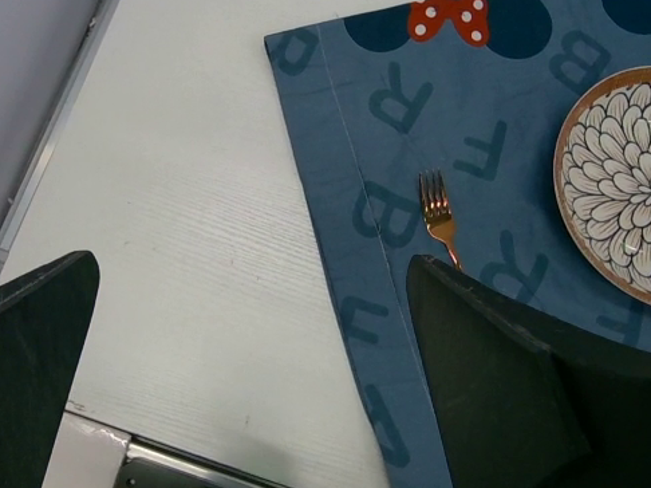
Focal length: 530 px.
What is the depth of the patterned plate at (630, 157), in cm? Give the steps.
Real size: about 18.6 cm
Edges: (630, 70), (630, 294)
Apparent size = 294 - 70 = 224 px
Depth = focal length * real size / apparent size = 530 * 18.6 / 224 = 44.0 cm
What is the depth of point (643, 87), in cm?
44.0
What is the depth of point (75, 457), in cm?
39.2
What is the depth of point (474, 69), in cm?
46.6
